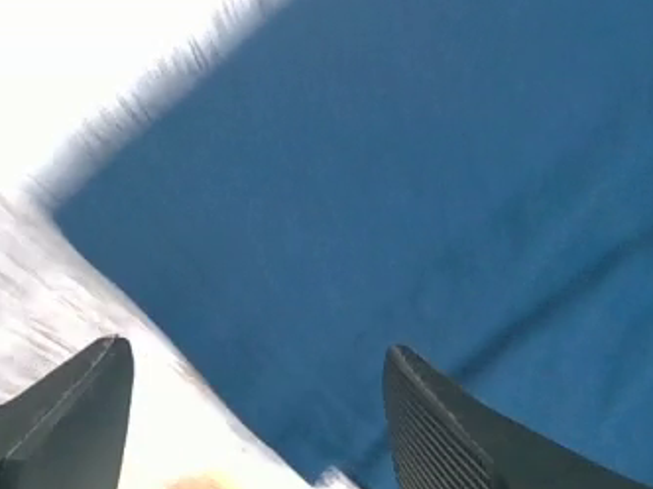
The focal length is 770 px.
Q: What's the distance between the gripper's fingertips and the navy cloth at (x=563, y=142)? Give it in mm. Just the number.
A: 126
